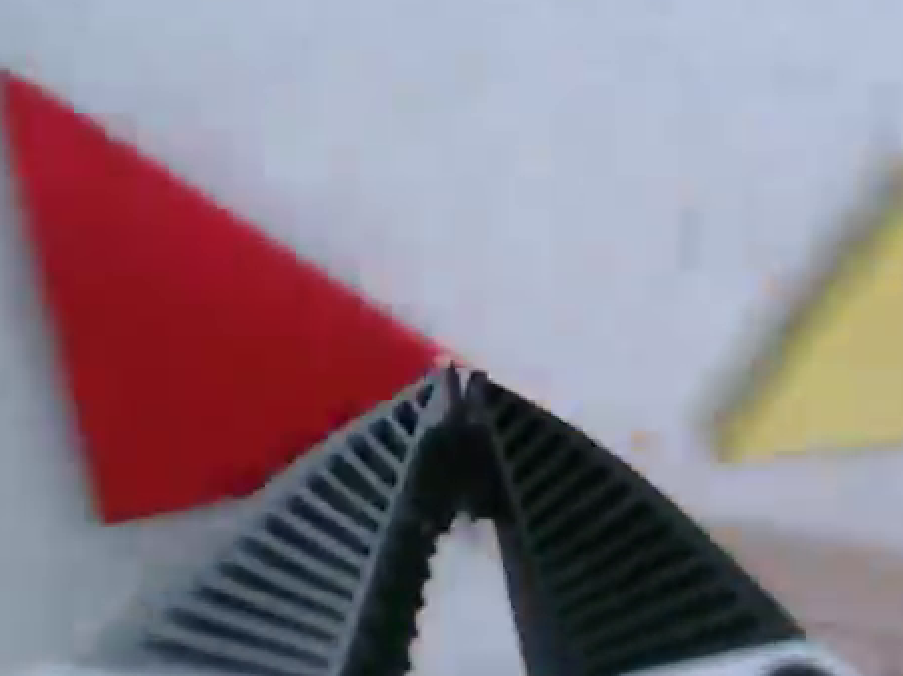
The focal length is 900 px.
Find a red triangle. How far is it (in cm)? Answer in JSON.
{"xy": [183, 323], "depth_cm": 13.4}
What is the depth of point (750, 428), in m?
0.143
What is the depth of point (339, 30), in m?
0.145
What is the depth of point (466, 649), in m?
0.141
